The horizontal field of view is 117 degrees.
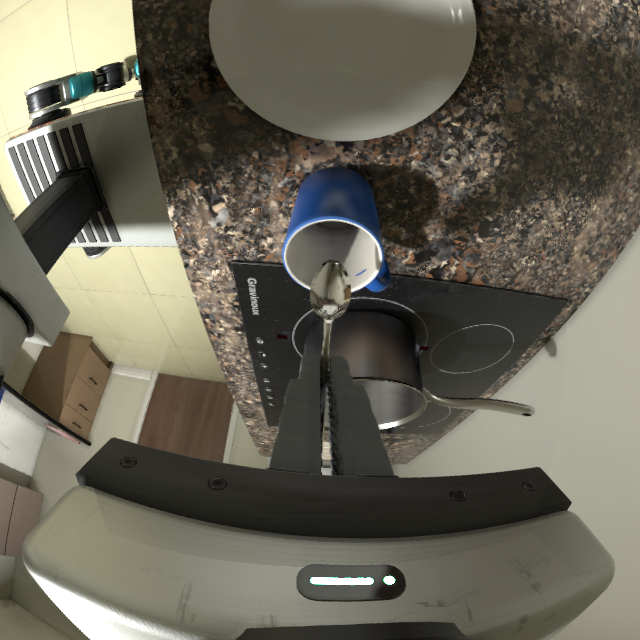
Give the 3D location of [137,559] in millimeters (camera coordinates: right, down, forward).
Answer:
(-32, 42, 37)

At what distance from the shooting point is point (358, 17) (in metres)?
0.156

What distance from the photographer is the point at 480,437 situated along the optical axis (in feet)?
2.170

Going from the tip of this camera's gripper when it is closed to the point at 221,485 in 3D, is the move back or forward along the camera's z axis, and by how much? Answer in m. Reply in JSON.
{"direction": "back", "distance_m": 0.143}

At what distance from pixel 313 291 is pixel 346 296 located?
0.077 ft

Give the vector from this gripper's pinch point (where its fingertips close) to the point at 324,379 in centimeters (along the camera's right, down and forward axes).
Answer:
(0.1, 0.4, -0.5)

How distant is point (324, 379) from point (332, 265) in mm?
82

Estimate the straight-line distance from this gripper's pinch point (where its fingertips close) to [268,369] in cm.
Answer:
38.2

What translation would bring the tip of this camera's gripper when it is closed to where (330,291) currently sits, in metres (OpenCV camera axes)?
(0.005, -0.055, 0.019)

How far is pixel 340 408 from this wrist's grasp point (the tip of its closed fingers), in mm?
74

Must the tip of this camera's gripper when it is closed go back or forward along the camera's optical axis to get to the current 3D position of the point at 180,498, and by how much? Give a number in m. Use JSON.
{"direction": "back", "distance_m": 0.149}

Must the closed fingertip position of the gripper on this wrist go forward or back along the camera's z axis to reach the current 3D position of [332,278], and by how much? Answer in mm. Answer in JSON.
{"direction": "forward", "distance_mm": 21}

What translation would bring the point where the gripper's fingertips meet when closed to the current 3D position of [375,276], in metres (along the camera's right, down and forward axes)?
(0.043, -0.069, 0.045)

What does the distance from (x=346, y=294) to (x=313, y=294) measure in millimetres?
23

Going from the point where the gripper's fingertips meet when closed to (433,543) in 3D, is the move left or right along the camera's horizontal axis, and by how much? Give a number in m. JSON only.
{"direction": "right", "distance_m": 0.021}

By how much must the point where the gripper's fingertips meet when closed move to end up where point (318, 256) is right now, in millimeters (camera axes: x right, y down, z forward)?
(-4, -94, 87)

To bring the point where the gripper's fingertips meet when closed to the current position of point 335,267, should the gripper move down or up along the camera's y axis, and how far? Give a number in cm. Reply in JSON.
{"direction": "up", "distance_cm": 7.2}

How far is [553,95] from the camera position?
17.6cm

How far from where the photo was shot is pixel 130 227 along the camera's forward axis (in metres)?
0.623

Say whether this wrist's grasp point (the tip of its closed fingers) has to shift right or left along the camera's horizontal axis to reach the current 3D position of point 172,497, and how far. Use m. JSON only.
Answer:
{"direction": "left", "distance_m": 0.034}
